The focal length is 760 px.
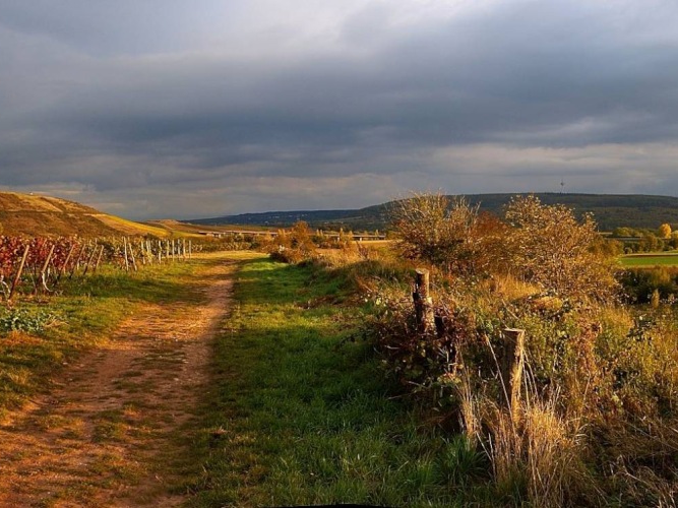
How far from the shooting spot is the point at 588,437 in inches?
217

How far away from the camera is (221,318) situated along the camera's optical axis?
1495 cm

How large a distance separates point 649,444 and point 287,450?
2613mm

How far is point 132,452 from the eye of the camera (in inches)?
238

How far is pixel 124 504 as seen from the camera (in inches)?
195

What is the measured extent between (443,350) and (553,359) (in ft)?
3.55

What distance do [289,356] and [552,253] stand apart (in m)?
10.6

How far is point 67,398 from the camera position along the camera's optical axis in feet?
25.8

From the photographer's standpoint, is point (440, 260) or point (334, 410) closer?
point (334, 410)

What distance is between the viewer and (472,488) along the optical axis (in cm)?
501

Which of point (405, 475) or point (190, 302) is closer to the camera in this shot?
point (405, 475)

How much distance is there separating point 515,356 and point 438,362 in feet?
4.37

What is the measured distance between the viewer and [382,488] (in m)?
5.03

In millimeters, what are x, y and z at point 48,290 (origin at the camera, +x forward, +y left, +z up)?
(20957, 8226, -1019)

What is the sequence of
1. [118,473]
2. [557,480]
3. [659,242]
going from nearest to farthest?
[557,480] < [118,473] < [659,242]

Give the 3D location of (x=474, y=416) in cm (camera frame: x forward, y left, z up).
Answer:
(588, -103, -125)

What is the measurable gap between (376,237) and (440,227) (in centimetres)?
4878

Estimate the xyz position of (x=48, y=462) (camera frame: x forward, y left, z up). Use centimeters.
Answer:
(573, 225, -161)

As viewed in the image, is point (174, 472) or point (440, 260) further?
point (440, 260)

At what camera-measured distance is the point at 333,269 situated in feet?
84.6

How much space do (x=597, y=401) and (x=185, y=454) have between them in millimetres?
3287

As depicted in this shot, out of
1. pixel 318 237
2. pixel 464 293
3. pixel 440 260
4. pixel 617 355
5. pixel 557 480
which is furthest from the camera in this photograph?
pixel 318 237

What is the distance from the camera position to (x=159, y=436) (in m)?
6.56
